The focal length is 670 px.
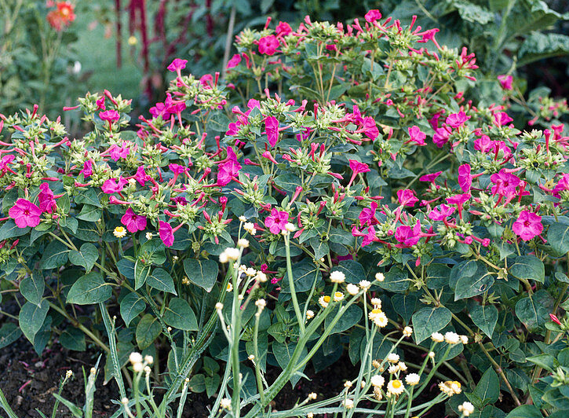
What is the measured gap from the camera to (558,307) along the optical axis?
5.80 ft

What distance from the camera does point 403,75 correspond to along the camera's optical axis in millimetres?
2048

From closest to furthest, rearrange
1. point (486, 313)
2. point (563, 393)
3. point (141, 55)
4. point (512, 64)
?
point (563, 393) → point (486, 313) → point (512, 64) → point (141, 55)

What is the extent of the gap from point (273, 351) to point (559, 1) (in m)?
2.78

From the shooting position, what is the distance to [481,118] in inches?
85.8

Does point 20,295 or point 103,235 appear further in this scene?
point 20,295

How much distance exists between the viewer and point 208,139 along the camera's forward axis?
7.31 feet

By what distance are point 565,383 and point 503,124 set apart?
998 millimetres

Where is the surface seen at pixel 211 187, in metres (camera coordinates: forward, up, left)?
(1.70, 0.05, 0.18)

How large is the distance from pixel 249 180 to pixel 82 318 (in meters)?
0.82

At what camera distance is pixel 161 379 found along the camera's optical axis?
7.11 feet

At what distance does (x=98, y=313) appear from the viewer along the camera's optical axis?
2.11 metres

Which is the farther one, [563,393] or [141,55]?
[141,55]

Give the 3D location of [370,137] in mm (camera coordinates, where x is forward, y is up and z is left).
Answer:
(1816, 195, -235)

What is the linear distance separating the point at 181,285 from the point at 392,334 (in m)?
0.63

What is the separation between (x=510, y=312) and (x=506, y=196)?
0.40 metres

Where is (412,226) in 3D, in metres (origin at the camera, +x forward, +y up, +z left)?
(1.59, -0.04, -0.31)

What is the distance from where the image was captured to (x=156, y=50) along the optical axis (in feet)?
13.8

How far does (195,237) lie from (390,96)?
2.52ft

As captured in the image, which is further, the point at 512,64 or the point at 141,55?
the point at 141,55

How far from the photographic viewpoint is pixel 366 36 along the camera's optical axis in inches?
77.8

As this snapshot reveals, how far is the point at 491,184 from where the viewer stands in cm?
168

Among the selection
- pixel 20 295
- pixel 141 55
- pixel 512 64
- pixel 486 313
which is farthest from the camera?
pixel 141 55
